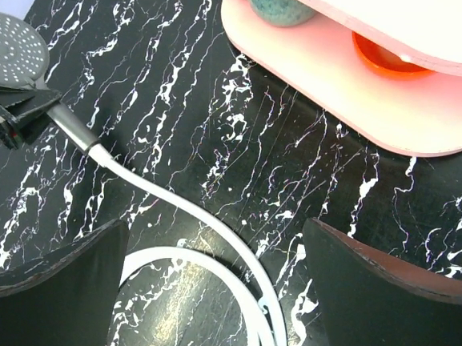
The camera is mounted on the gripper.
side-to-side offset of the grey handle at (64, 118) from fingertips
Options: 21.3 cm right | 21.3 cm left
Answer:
21.3 cm left
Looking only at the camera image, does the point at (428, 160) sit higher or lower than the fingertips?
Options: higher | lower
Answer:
higher
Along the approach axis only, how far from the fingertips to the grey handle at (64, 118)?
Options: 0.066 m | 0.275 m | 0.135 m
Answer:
0.275 m
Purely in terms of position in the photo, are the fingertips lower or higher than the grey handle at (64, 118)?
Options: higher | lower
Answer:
lower
